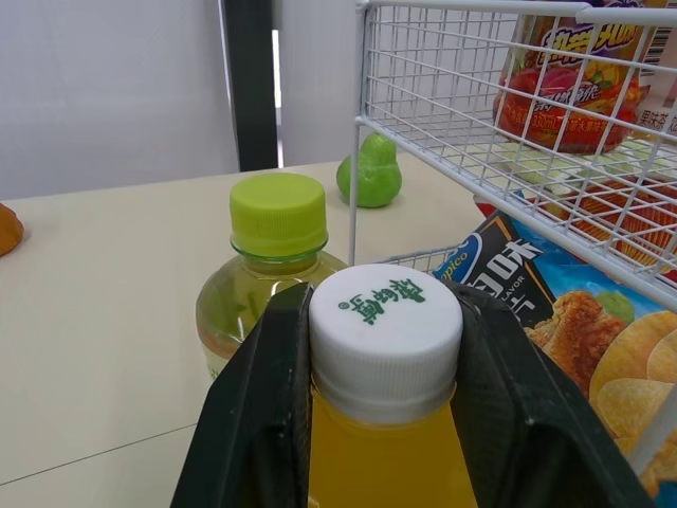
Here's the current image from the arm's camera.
- How wide is the yellow cap at (278, 217), for grasping purposes?
- 1.1 inches
- Hey, how wide's the white cap at (386, 323)?
- 1.1 inches
- Which one is more distant from the lens: the yellow cap at (278, 217) or the white cap at (386, 323)?
- The yellow cap
